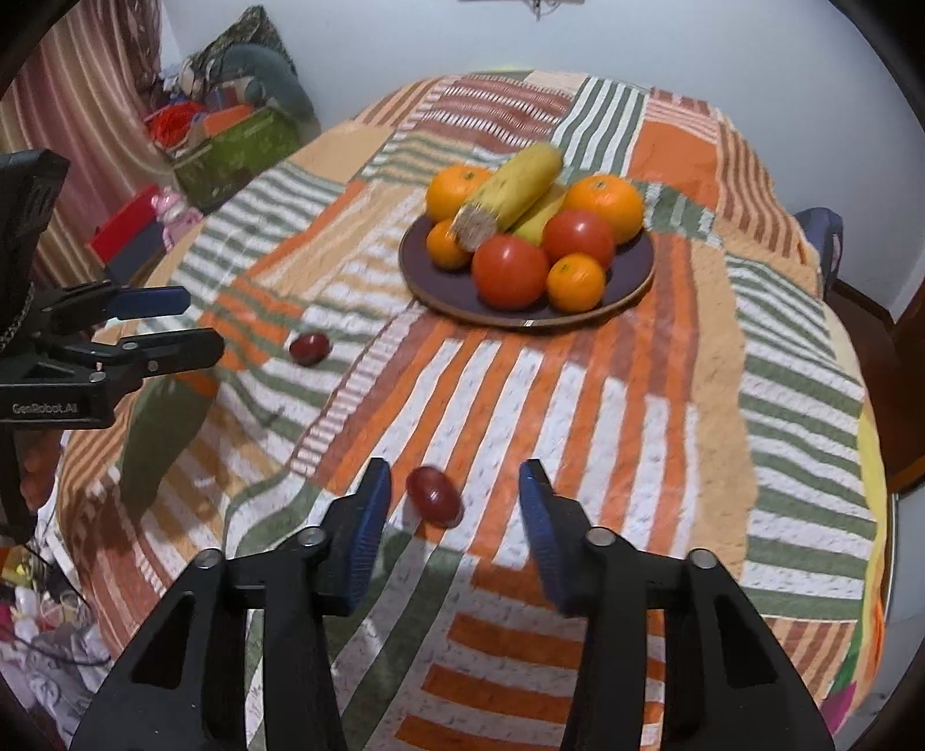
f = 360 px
If a printer prints this photo starting from its top edge, which of the yellow corn cob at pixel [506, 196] or the small dark red fruit at pixel [438, 501] gets printed first?
Answer: The yellow corn cob.
With two side-by-side cameras at this spot, which would have the bigger pixel offset between views: the small dark red fruit at pixel [438, 501] or the yellow corn cob?
Answer: The small dark red fruit.
